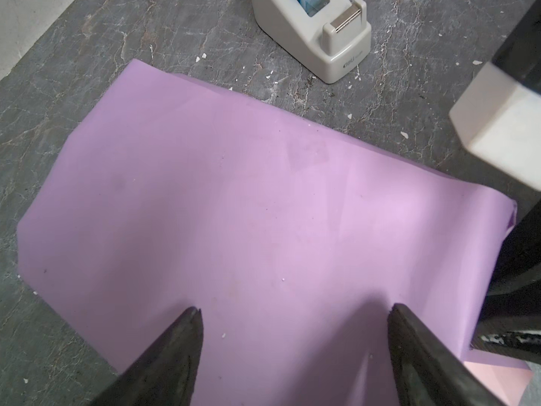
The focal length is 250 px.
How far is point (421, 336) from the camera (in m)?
0.075
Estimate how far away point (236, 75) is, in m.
0.241
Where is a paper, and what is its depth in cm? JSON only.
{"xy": [246, 201], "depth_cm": 11.8}
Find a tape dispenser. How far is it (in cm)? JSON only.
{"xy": [309, 32], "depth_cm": 20.3}
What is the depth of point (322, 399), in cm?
9.2
